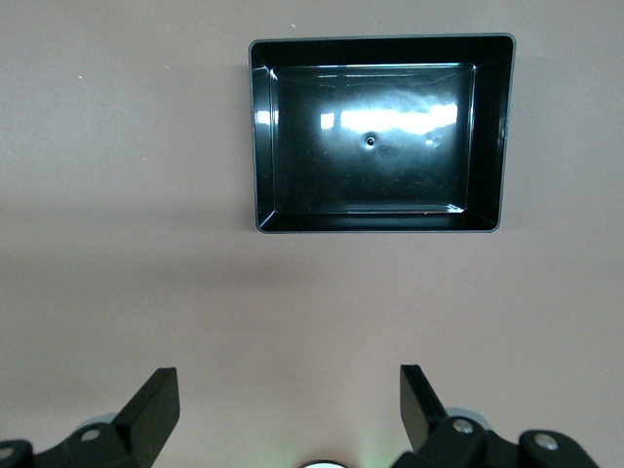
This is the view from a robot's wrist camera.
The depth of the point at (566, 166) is 56cm.
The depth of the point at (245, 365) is 66cm.
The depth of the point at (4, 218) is 63cm.
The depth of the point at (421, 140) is 57cm.
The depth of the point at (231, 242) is 62cm.
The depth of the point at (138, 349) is 67cm.
